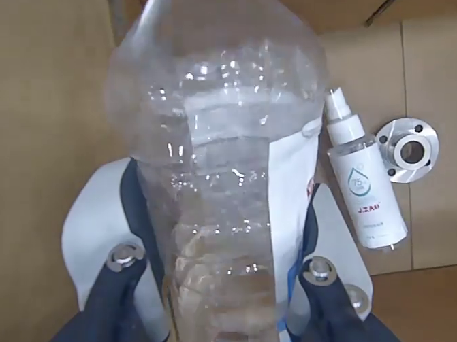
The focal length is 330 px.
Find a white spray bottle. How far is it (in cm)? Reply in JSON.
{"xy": [354, 154], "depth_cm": 24.6}
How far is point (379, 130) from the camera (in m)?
0.276
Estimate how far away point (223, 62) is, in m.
0.079
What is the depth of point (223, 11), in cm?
8.2
